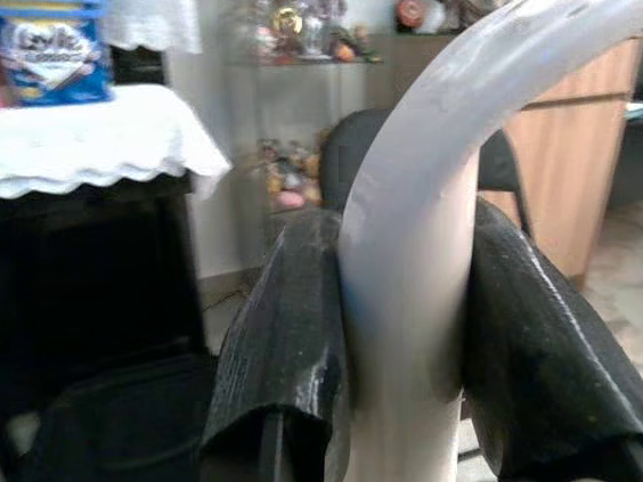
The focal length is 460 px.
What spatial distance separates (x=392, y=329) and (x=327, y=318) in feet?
0.036

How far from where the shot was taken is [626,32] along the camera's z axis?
2.42 inches

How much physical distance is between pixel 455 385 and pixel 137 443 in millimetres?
882

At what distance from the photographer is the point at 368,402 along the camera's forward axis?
7.6 cm

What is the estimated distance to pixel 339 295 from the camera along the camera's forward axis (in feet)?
0.231

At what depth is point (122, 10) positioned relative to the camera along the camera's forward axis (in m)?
0.877

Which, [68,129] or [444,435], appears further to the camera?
[68,129]

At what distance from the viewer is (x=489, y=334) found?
64mm

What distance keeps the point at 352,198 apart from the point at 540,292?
2.9 cm

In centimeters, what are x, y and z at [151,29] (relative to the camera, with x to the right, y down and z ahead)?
(-33.3, -41.6, 90.9)

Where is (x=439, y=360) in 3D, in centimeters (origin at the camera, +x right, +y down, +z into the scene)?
(1.8, 1.8, 7.1)

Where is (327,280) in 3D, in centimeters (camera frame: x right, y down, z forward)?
(0.1, 0.6, 6.9)

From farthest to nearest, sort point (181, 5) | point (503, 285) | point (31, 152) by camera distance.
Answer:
1. point (181, 5)
2. point (31, 152)
3. point (503, 285)

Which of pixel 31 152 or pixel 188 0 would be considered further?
pixel 188 0

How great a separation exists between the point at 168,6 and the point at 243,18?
0.819ft

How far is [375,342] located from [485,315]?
1.7 centimetres

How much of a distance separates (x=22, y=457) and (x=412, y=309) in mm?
1020

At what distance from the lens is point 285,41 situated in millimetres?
1148

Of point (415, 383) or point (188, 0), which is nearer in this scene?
point (415, 383)

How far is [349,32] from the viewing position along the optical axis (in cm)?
125.9

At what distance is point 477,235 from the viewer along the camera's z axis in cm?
7.1

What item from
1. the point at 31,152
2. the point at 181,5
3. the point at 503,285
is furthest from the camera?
the point at 181,5

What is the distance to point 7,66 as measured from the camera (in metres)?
0.704
